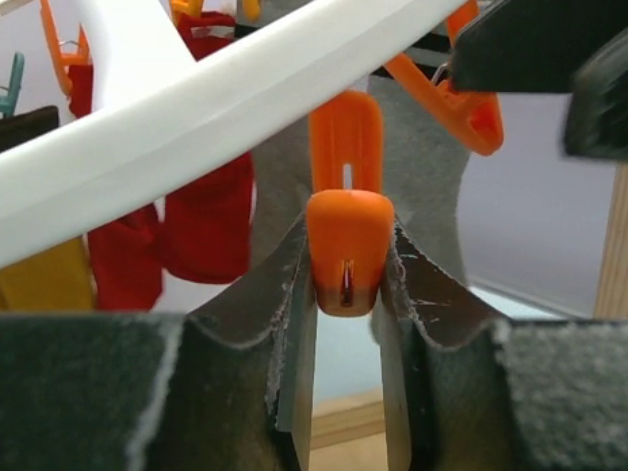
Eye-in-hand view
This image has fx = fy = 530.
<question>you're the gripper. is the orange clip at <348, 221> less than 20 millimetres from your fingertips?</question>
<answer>nope</answer>
